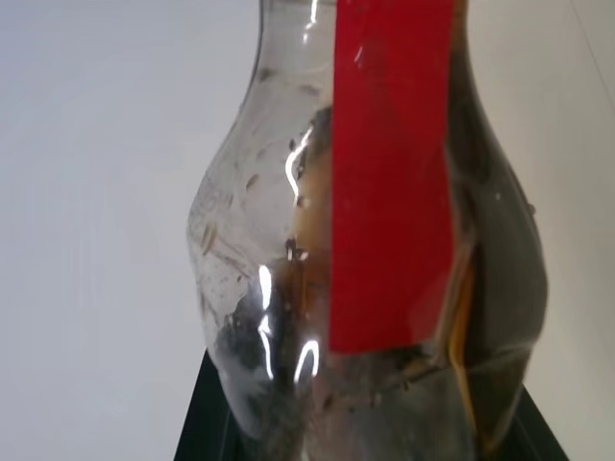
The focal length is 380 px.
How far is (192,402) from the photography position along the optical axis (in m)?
0.07

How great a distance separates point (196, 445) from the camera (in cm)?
7.0

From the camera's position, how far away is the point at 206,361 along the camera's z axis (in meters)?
0.07

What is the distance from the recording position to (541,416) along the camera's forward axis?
69 millimetres

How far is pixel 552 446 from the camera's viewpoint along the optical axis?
70 mm

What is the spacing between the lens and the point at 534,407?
0.07 meters

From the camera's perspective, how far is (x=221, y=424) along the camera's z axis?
0.201 feet

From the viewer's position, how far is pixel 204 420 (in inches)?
2.44
